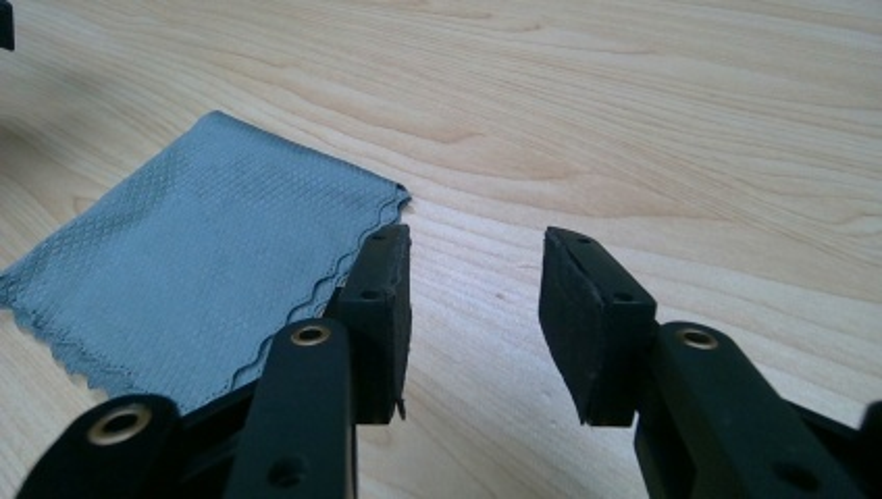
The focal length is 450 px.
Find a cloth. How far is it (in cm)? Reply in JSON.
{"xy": [198, 250], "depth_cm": 18.8}
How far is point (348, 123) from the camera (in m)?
0.230
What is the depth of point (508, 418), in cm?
13.8
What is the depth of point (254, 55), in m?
0.280
